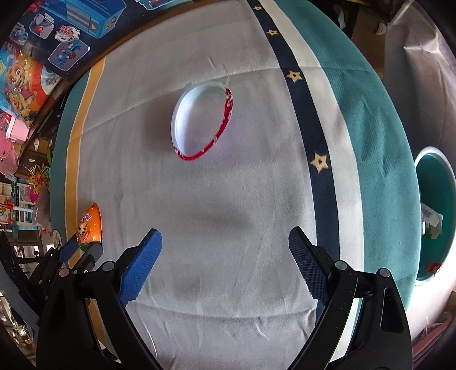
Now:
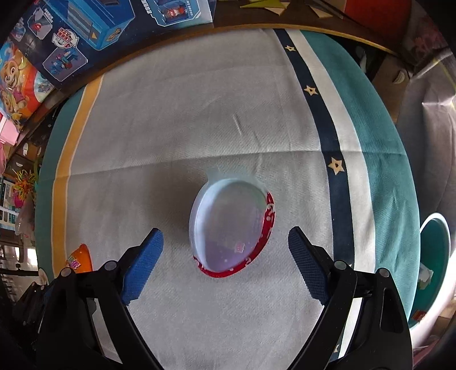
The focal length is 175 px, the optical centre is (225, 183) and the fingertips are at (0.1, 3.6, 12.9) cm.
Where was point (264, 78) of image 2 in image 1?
[233, 30]
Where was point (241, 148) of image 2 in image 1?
[213, 75]
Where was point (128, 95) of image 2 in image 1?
[128, 64]
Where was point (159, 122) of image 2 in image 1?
[153, 75]
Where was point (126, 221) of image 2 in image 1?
[127, 147]
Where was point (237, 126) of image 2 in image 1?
[210, 63]
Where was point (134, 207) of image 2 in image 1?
[134, 134]
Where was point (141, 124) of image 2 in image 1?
[139, 80]
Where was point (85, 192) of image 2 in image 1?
[95, 140]
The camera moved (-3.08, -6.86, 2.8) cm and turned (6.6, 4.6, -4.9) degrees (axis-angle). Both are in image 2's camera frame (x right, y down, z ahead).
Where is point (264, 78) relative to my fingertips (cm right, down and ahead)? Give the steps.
Match in image 1: (233, 30)
Lens distortion: noticeable, but triangulation still works here
Without the rotation = (233, 30) rotated by (-6.6, -4.6, 4.9) degrees = (230, 63)
Shift in x = 230 − 264 = -34 px
Pixels from centre = 230 − 225 = 5 px
Depth = (focal length × move right − pixels from centre × move ahead) ÷ shift = (175 × (-3.08) − 5 × 2.8) ÷ (-34) = (-539 − 14) ÷ (-34) = -553 ÷ (-34) = 16.3 cm
Right of the camera ≈ 4.2 cm
Down from the camera ≈ -11.5 cm
From the fingertips = (right, down, depth) − fingertips = (4.2, -11.5, 16.3) − (0.1, 3.6, 12.9) = (4.1, -15.1, 3.4) cm
Between the fingers? no
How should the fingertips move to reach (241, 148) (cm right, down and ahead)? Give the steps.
Match in image 1: (213, 75)
Lens distortion: too large to triangulate
Estimated depth ≈ 14.7 cm
Right of the camera = (x − centre x) × depth ÷ focal length = (241 − 225) × 14.7 ÷ 175 = 1.3 cm
Down from the camera = (y − centre y) × depth ÷ focal length = (148 − 183) × 14.7 ÷ 175 = -2.9 cm
From the fingertips = (right, down, depth) − fingertips = (1.3, -2.9, 14.7) − (0.1, 3.6, 12.9) = (1.2, -6.5, 1.8) cm
Between the fingers? no
